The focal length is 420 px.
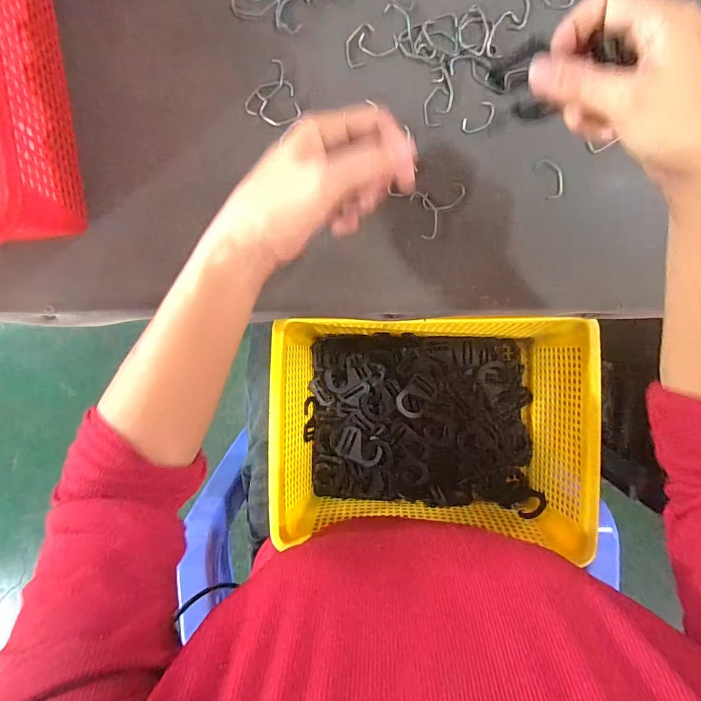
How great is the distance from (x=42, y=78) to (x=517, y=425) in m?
0.529

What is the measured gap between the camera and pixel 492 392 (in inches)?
18.69

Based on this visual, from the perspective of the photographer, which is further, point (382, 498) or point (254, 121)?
point (382, 498)

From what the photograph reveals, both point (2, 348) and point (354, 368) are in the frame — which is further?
point (2, 348)

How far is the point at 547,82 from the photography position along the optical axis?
0.753 feet

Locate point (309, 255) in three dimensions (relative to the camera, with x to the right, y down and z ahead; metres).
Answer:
(-0.034, -0.080, 0.352)

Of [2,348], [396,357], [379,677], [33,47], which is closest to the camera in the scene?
[379,677]

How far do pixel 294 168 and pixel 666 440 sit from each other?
1.033 ft

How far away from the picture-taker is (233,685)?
0.181 meters

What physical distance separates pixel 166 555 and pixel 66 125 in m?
0.333

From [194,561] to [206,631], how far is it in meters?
0.269

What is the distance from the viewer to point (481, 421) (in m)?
0.473

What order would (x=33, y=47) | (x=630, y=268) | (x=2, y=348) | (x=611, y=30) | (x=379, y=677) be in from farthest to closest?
1. (x=2, y=348)
2. (x=630, y=268)
3. (x=33, y=47)
4. (x=611, y=30)
5. (x=379, y=677)

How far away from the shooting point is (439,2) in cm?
34.2

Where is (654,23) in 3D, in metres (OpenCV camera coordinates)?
(0.151, -0.162, 0.208)

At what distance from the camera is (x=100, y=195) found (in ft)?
1.144

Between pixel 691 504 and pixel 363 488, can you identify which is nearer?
pixel 691 504

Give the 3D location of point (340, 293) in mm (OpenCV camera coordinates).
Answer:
(-8, -49, 359)

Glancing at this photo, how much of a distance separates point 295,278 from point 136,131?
17.7cm

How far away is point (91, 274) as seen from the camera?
359 mm

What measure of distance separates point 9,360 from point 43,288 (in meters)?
0.898

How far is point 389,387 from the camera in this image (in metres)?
0.470

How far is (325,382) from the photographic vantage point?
1.553ft
